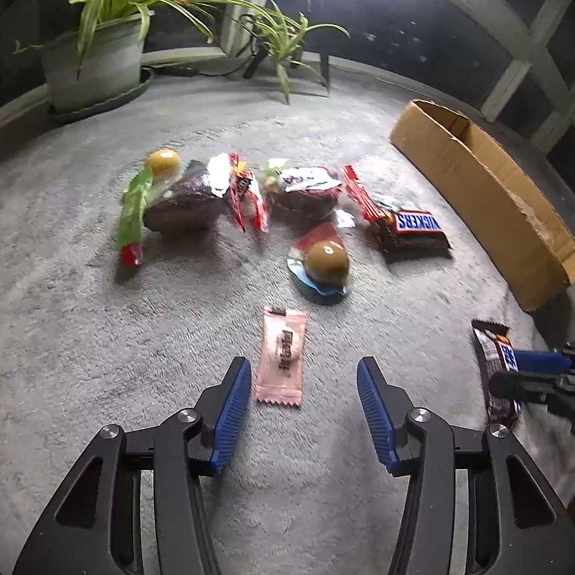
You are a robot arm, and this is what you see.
Ignore everything else; how wide is the pink packet at (x=278, y=383)? Answer: 2.1 cm
Is the pink packet at (x=278, y=383) nearer the camera than the long cardboard box at (x=500, y=204), or is it the reverse? Answer: The pink packet
